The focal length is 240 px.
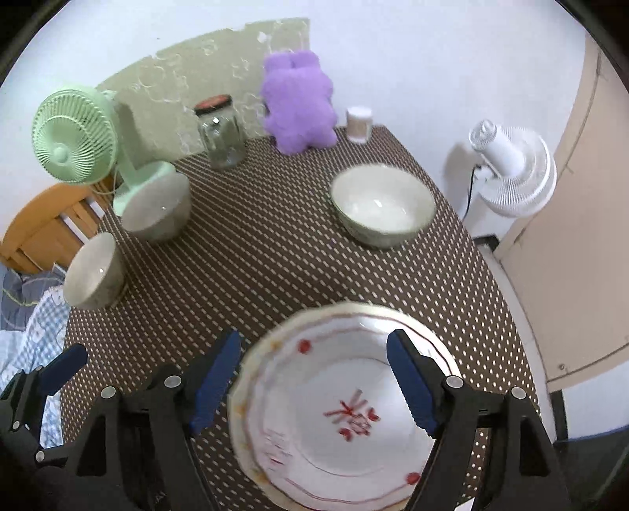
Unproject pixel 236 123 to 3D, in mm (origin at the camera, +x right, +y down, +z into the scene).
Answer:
(-135, -258, 360)

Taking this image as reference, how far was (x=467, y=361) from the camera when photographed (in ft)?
0.71

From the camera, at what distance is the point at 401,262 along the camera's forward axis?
0.29 metres

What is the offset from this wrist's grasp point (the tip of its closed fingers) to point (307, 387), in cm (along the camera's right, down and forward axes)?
(-0.5, 6.7, 6.5)

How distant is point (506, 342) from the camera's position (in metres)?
0.22

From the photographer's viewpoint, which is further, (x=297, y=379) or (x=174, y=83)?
(x=174, y=83)

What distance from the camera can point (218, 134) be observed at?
0.35m

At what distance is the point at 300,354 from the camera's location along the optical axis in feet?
0.64

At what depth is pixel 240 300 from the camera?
0.897ft

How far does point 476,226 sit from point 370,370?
1154 mm

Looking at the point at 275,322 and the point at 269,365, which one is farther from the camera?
the point at 275,322

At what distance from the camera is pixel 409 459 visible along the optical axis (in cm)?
15.0

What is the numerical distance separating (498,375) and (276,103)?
0.54 meters

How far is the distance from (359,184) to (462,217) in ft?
1.72

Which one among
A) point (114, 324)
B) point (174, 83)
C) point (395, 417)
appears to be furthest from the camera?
point (174, 83)

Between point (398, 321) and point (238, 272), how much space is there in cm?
19.7

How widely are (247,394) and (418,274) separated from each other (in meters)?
0.23

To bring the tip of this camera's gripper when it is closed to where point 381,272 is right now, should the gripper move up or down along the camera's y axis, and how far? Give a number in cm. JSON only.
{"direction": "up", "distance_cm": 3.2}

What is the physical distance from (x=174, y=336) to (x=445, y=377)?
281 mm

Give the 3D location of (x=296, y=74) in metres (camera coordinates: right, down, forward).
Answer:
(-0.029, -0.357, 0.339)

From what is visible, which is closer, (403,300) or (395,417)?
(395,417)

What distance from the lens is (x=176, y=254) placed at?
31.8 cm

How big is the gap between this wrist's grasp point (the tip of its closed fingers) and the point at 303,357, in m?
0.08

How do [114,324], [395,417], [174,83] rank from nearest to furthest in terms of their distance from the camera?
[395,417], [114,324], [174,83]

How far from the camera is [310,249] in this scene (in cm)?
30.8

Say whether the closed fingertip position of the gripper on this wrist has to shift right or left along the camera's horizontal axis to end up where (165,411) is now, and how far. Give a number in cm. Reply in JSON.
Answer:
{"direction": "left", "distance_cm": 4.6}

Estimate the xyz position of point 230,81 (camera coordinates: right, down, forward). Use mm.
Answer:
(-168, -386, 370)
